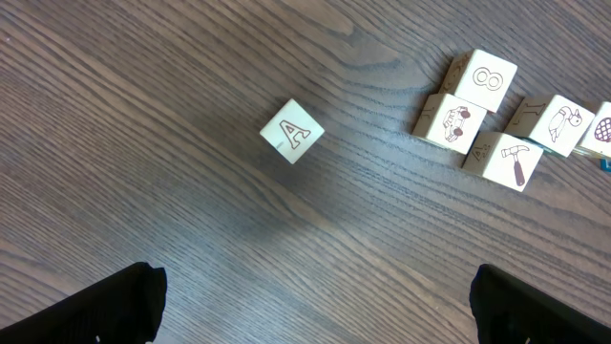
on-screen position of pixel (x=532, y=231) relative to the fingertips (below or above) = Above
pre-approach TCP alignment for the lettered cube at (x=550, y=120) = Right: 0.154m / up: 0.017m
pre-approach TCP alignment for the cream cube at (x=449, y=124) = Right: 0.090m / up: 0.015m
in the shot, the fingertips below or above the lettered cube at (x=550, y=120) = Below
